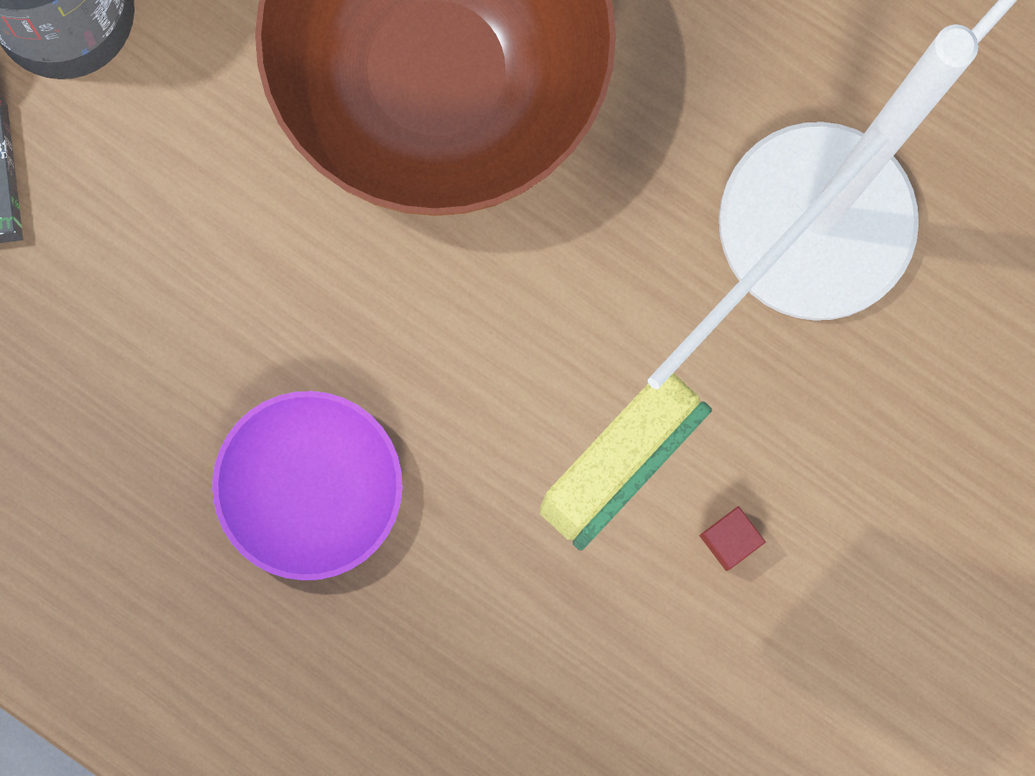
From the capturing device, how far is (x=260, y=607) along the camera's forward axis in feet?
4.657

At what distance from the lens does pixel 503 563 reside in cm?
142.5

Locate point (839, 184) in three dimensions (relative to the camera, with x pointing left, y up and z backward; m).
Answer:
(-0.137, 0.087, -1.166)

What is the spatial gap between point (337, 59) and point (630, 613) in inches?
12.97

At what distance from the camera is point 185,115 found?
56.95 inches

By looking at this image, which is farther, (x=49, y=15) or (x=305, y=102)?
(x=305, y=102)

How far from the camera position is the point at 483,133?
144.3cm

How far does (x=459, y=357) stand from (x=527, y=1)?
0.192 metres

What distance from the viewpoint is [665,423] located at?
111.7 cm

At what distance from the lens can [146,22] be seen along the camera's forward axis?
4.762ft

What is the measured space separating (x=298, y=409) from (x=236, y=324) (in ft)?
0.194

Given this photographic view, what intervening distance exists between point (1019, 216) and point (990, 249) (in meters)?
0.024

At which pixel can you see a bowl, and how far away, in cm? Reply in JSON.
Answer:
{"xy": [307, 485], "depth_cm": 142.3}

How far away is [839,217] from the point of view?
54.58 inches

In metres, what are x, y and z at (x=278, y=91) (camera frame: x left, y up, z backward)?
(0.122, 0.151, -1.394)

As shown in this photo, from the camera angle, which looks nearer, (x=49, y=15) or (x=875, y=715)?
(x=49, y=15)

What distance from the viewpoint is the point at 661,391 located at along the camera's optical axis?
111.8 cm

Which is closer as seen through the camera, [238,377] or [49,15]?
[49,15]
